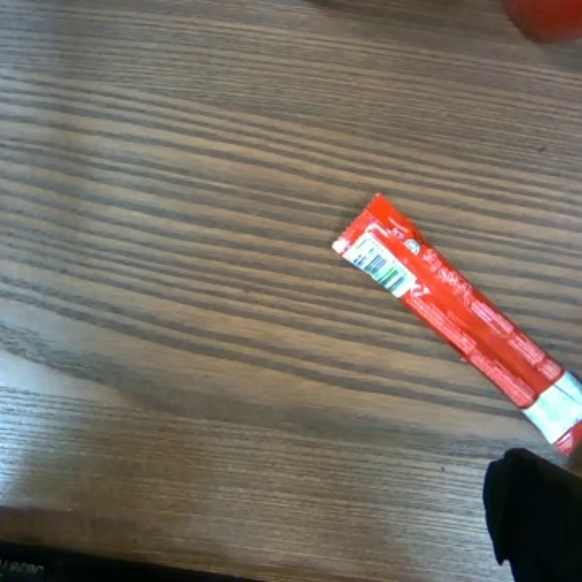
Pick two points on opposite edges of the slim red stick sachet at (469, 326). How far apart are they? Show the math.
Physical size ≈ 2.6 cm
Endpoints: (452, 346), (490, 304)
Size in the image = √((490 − 452)² + (346 − 304)²) = 57 px
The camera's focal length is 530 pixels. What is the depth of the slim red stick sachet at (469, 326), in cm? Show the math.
Distance from the camera = focal length × physical size / size in the image = 530 × 2.6 / 57 = 24.2 cm
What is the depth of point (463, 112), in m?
0.241
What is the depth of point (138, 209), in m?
0.248
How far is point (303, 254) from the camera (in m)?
0.249
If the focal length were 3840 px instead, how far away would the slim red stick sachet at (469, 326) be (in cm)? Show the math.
Distance from the camera = focal length × physical size / size in the image = 3840 × 2.6 / 57 = 175.2 cm
